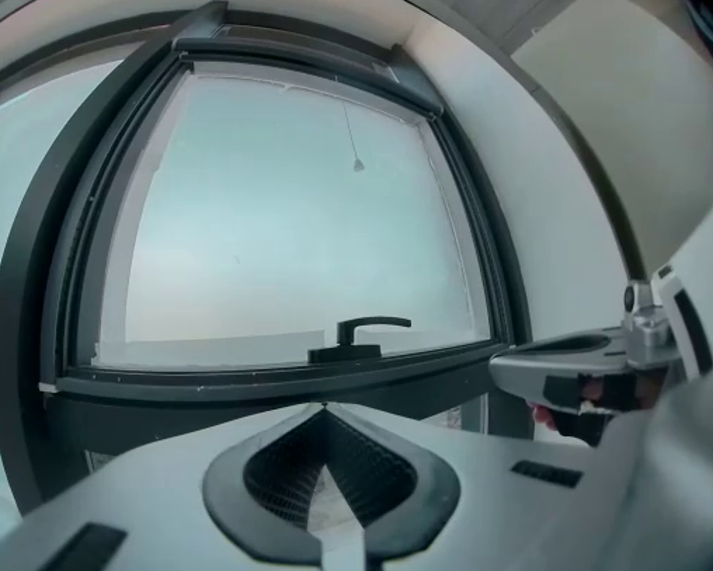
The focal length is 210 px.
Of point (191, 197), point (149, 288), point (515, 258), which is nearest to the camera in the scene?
point (149, 288)

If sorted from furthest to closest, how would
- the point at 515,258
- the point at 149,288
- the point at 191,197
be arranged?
1. the point at 515,258
2. the point at 191,197
3. the point at 149,288

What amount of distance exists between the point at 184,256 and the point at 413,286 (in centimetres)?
43.1

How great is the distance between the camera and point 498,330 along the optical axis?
463 mm

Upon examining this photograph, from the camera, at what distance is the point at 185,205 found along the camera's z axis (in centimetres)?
28.1

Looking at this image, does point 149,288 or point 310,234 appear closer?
point 149,288

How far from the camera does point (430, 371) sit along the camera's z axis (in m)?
0.327

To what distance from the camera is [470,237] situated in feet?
1.789

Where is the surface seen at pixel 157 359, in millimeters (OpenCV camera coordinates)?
(-273, 100, 205)

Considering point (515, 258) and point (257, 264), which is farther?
point (515, 258)

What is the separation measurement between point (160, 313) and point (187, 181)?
0.241m

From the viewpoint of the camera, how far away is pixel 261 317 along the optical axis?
296mm

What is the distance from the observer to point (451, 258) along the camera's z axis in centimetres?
54.8

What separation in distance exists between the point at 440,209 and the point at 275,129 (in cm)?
47.4

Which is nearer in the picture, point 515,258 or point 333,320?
point 333,320

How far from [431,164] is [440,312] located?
489mm

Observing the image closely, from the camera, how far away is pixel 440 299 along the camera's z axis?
19.09 inches

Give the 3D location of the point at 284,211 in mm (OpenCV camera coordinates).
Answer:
(-128, -139, 365)

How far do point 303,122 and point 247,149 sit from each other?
183 millimetres

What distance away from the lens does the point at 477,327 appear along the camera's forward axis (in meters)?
0.508

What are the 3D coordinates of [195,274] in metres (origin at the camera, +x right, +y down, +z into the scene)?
(-0.239, -0.022, 0.265)

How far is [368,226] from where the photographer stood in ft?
1.460

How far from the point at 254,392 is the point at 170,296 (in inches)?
7.67
